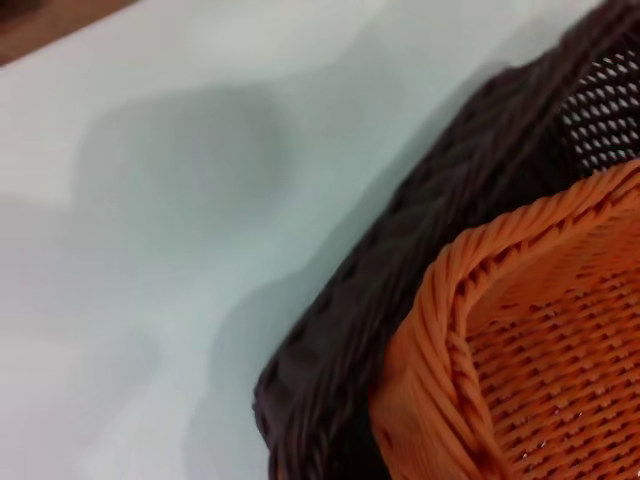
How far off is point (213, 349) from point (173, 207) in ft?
0.222

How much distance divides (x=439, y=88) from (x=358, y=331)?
0.176 m

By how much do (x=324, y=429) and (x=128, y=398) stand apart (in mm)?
101

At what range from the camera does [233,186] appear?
27.2 cm

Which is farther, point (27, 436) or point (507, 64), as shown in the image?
point (507, 64)

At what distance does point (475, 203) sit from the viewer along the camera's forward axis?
0.789 ft

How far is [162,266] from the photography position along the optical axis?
0.258 metres

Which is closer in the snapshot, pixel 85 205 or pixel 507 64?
pixel 85 205

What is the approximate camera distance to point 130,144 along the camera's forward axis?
0.245 metres

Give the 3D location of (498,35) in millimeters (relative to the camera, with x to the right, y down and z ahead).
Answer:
(100, -120, 354)

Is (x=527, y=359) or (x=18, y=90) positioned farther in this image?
(x=527, y=359)

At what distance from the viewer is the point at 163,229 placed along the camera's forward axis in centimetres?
25.7

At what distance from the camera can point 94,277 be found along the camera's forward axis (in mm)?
244

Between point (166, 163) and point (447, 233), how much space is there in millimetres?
119

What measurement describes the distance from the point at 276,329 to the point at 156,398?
0.206 ft

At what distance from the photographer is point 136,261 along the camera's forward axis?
0.252 meters

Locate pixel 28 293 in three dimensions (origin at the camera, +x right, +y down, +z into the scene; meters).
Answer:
(-0.113, 0.020, 0.231)

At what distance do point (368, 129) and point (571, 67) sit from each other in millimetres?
99

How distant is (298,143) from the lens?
0.288 m

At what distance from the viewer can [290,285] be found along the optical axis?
0.295 meters

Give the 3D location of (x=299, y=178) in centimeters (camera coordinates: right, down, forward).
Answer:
(-1.3, -3.0, 29.1)
